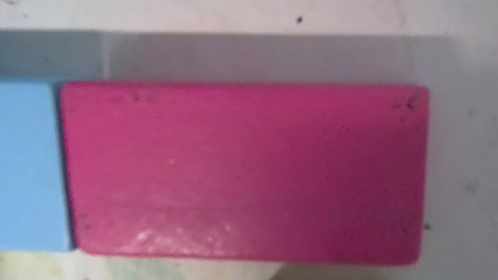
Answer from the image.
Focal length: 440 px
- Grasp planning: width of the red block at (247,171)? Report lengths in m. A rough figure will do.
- 0.03 m
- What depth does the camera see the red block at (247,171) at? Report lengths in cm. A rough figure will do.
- 7 cm
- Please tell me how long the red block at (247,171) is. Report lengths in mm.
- 59 mm
